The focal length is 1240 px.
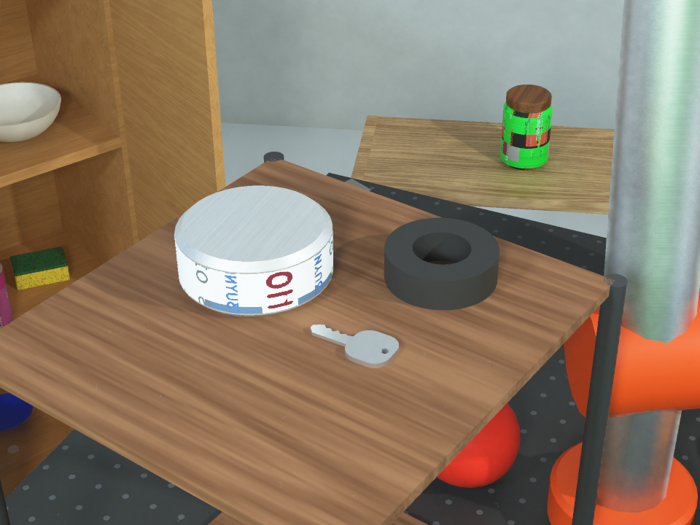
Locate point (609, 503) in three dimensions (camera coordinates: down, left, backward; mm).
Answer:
(165, -177, -848)

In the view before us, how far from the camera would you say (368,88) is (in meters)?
3.232

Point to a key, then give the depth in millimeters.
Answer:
[362,345], 627 millimeters

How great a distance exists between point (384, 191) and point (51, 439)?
1224mm

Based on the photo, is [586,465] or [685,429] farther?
[685,429]

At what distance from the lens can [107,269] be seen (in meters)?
0.691

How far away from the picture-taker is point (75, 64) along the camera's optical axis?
196.6cm

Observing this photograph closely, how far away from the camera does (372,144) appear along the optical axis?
176.6cm

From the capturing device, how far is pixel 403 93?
3227 mm

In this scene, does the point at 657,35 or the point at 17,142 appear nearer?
the point at 657,35

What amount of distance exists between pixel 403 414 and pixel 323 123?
108.56 inches

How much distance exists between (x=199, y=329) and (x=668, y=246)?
0.289m

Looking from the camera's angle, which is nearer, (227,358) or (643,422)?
(227,358)

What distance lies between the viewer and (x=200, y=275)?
2.113 ft

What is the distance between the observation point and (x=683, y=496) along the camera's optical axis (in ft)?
2.821

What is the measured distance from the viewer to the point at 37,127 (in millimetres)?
1879

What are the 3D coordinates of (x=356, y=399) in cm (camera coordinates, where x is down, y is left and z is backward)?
(6.6, -0.3, -59.6)

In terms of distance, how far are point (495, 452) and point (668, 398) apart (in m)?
0.146
